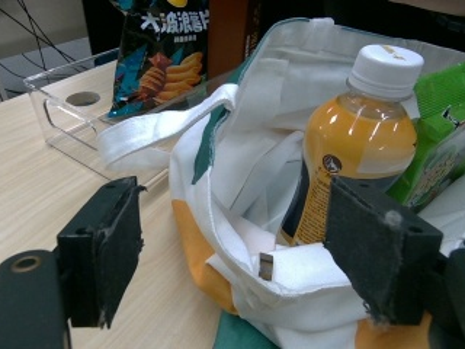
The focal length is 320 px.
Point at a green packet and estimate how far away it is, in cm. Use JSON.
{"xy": [462, 92], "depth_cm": 18.0}
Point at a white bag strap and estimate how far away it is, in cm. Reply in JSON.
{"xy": [127, 140], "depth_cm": 20.3}
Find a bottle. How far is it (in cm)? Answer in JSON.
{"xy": [359, 137], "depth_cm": 16.3}
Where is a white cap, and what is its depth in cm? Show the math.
Pixel: (385, 71)
Endpoints: (357, 61), (416, 81)
Apparent size = √((416 − 357)² + (81 − 61)²) = 62 px
Actual size ≈ 2.9 cm
Distance from the camera = focal length × actual size / apparent size = 320 × 2.9 / 62 = 15.0 cm
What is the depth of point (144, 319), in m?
0.219
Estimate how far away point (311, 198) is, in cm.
20.3
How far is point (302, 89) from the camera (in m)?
0.324
